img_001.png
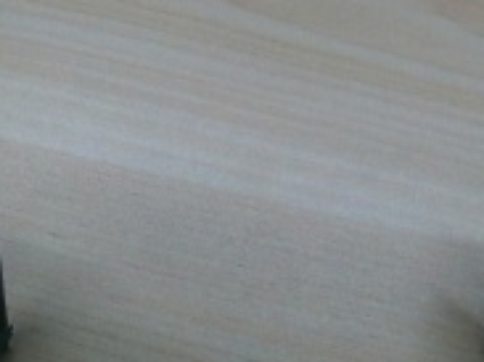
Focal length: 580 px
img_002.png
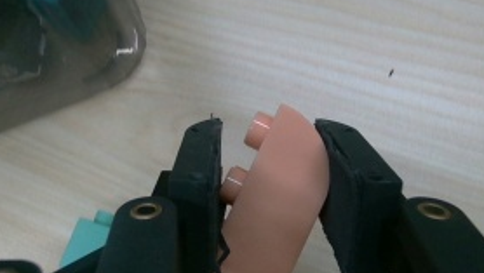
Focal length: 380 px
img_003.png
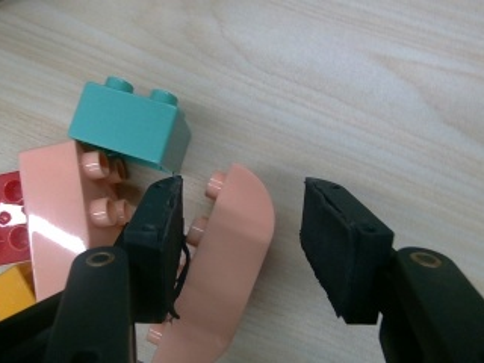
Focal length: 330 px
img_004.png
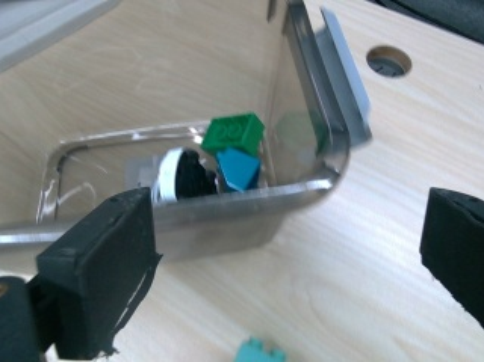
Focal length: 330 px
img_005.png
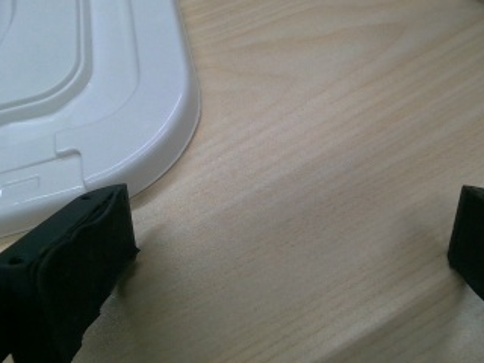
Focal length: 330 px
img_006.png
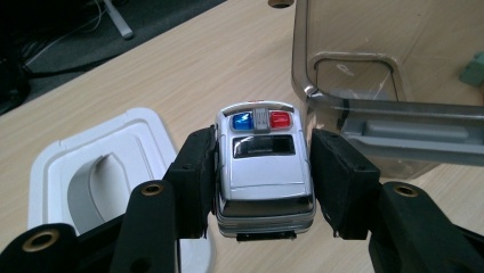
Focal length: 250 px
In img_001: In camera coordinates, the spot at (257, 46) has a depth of 13.5 cm.
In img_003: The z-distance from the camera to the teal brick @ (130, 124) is 10.0 cm.
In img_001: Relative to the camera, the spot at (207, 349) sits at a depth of 9.9 cm.
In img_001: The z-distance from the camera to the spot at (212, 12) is 14.0 cm.
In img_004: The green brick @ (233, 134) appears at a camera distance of 26.9 cm.
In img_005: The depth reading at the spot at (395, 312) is 8.9 cm.
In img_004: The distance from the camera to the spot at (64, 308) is 6.4 cm.
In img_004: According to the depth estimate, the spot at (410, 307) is 23.5 cm from the camera.
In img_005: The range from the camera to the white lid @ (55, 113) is 11.7 cm.
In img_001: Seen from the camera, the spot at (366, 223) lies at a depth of 11.4 cm.
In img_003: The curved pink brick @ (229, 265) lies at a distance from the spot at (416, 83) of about 10.6 cm.
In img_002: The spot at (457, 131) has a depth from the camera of 17.3 cm.
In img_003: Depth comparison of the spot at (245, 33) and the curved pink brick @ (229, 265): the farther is the spot at (245, 33).
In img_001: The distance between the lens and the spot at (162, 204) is 11.3 cm.
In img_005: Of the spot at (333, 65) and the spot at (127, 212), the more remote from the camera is the spot at (333, 65).
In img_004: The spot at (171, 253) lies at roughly 25.6 cm from the camera.
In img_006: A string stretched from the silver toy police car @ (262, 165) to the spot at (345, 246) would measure 18.7 cm.
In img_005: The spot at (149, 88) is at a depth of 11.2 cm.
